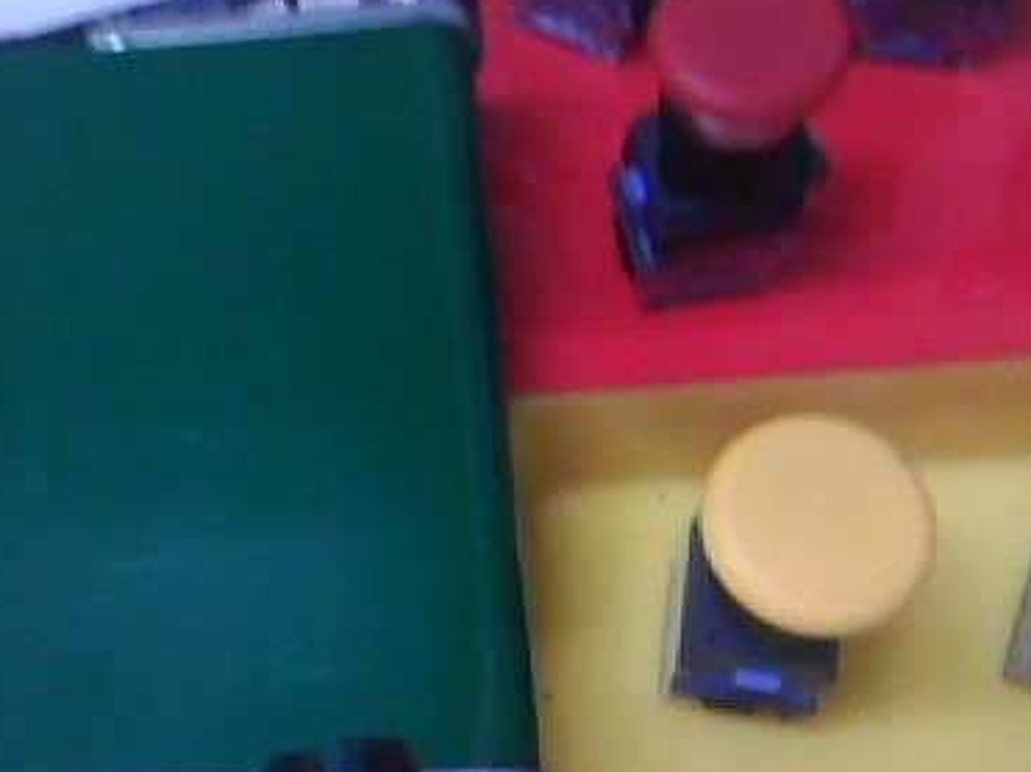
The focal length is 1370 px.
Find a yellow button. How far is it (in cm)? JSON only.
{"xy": [815, 509], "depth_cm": 23.0}
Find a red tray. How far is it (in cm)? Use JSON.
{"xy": [951, 245], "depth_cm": 32.8}
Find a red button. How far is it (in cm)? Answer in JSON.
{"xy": [746, 29], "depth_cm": 26.2}
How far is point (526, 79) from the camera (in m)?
0.353
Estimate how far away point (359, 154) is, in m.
0.270
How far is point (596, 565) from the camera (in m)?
0.308
